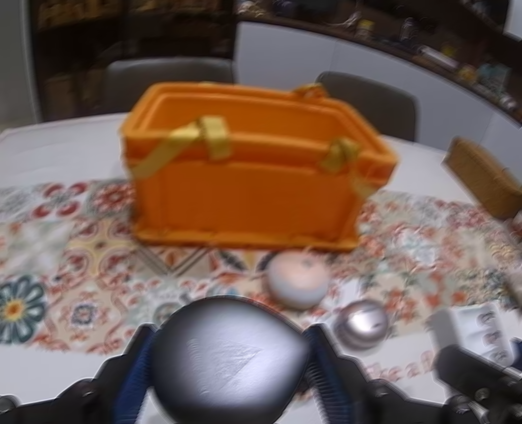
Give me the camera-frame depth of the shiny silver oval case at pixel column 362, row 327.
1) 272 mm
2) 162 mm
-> 1)
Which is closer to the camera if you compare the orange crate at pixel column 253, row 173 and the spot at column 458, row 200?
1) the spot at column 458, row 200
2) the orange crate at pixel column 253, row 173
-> 2)
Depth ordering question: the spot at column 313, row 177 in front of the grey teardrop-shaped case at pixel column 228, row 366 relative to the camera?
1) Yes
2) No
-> 2)
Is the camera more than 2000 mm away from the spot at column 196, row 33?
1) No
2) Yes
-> 1)
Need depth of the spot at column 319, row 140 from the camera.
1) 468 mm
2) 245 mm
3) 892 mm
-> 1)
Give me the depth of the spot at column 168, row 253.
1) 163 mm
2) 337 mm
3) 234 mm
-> 2)
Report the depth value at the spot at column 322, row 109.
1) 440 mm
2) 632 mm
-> 1)
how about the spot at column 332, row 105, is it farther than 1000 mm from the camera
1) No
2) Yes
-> 1)
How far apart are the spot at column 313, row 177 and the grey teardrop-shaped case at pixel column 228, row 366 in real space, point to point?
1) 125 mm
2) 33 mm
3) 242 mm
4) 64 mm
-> 3)
